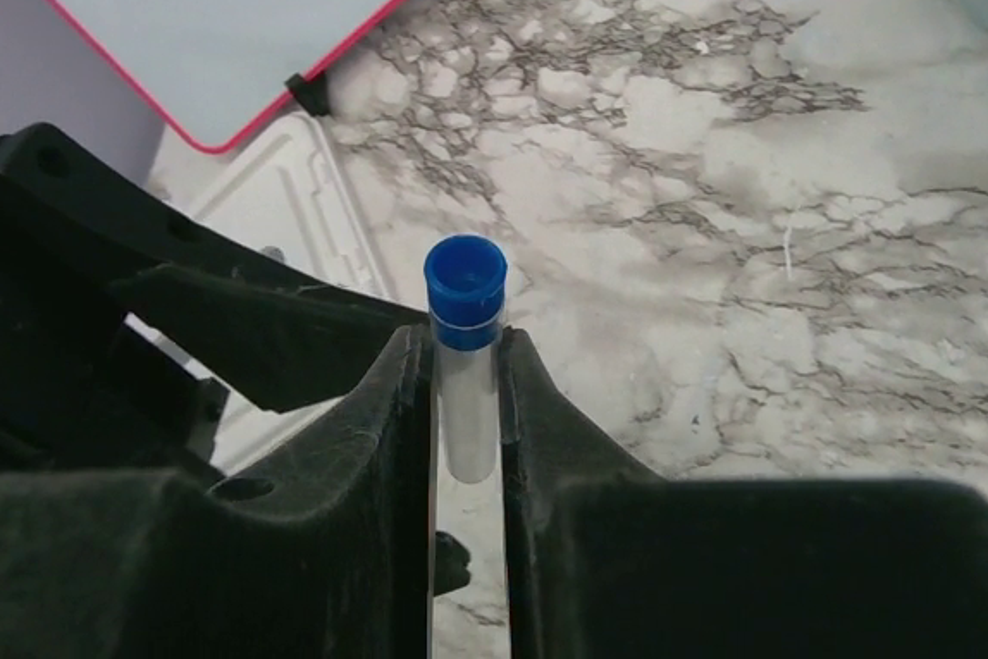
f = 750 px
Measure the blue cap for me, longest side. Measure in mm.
Looks like 20 millimetres.
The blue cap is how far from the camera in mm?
The depth is 122 millimetres.
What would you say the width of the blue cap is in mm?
I'd say 12 millimetres.
